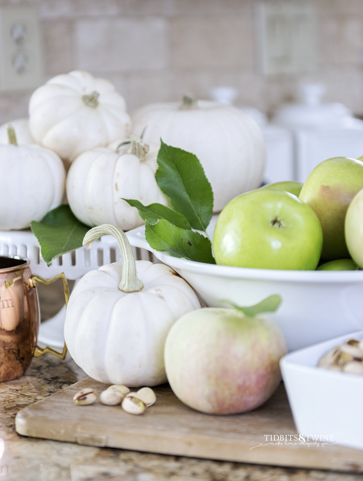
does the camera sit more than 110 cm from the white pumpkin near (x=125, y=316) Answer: No
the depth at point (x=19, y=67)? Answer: 146.3 cm or so.
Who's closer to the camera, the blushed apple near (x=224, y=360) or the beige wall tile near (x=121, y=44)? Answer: The blushed apple is nearer.
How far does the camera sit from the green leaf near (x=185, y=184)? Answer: 67.6 cm, roughly.
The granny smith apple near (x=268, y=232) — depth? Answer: The depth is 55.7 cm.
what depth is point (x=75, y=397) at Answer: Approximately 56.1 cm.
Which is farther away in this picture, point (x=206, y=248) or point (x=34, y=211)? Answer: That would be point (x=34, y=211).
